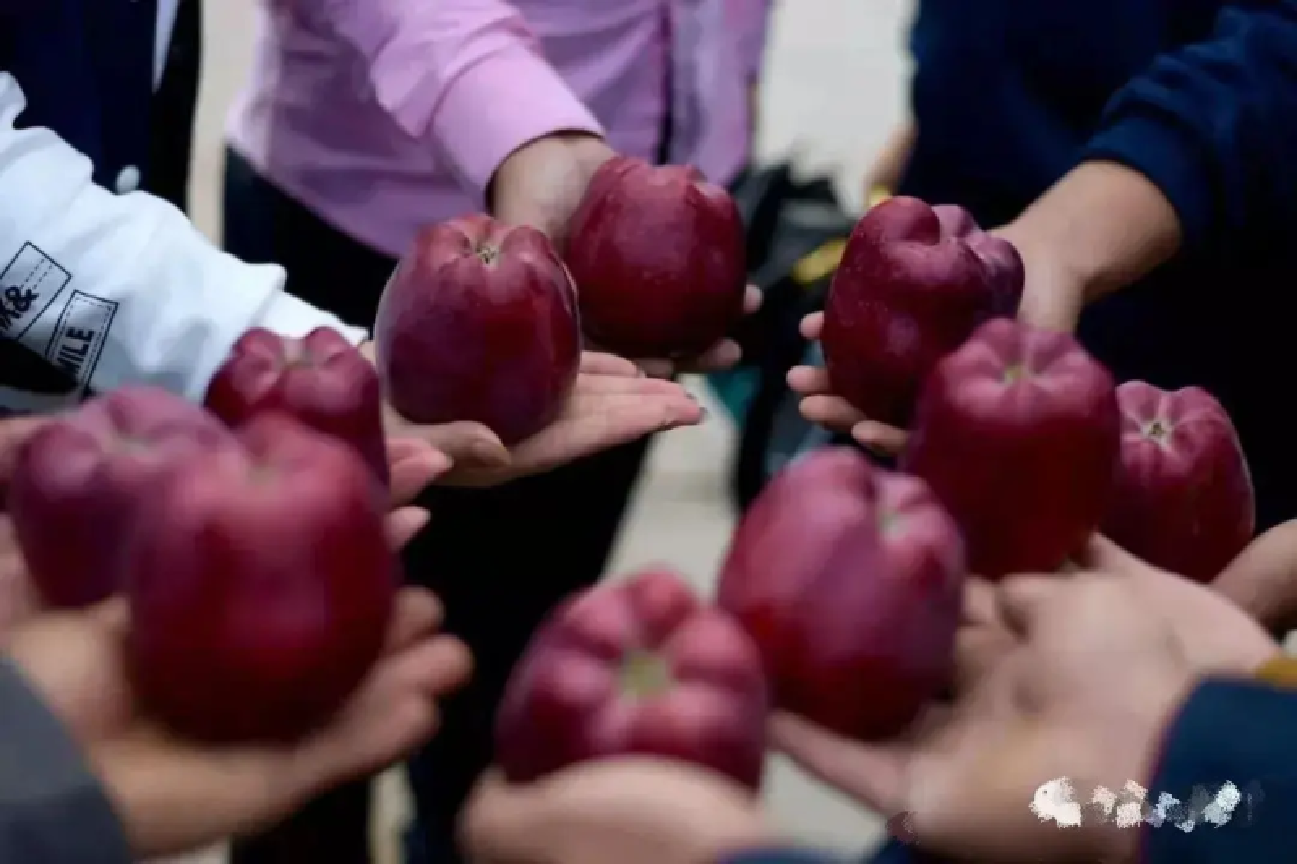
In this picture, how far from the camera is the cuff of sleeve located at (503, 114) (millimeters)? 966 mm
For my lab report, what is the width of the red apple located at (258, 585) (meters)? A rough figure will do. 0.09 m
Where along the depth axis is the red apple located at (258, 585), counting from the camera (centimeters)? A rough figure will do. 65 cm
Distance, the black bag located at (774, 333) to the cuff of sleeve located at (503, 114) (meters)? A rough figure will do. 0.33 m
